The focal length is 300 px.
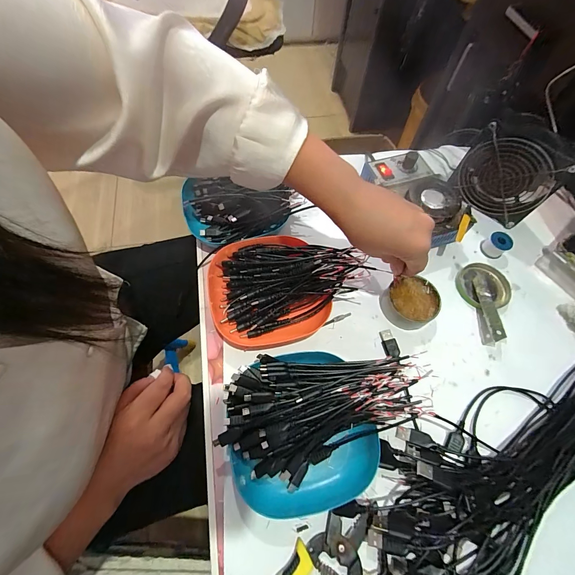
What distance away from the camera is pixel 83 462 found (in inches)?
9.74

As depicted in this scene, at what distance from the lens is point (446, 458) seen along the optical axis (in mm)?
303

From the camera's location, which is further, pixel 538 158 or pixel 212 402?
pixel 538 158

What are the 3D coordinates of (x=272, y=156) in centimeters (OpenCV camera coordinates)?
(-1.3, -11.6, 26.4)

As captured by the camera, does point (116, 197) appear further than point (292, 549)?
Yes

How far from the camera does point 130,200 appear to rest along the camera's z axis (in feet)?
3.492

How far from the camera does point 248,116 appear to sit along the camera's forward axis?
247mm

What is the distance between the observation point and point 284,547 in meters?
0.267

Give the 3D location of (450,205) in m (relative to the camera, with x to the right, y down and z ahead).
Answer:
(0.211, -0.107, 0.388)

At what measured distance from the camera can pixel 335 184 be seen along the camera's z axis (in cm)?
26.9

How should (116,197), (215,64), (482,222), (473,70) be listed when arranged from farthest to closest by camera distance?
(116,197)
(473,70)
(482,222)
(215,64)

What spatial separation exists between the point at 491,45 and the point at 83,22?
77.5cm

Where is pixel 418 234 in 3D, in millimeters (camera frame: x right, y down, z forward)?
(121, -49, 275)

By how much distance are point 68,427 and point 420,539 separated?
12.06 inches

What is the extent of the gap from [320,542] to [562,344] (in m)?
0.365

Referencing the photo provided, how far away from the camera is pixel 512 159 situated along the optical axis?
392 mm

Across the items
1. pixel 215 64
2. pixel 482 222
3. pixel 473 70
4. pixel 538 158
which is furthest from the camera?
pixel 473 70

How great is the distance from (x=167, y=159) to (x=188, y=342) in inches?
24.90

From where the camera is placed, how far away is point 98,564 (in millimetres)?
429

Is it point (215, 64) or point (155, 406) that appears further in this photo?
point (155, 406)

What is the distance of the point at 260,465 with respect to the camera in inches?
11.39

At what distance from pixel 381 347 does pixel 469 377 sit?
10.6 cm

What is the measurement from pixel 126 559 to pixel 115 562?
0.047 ft
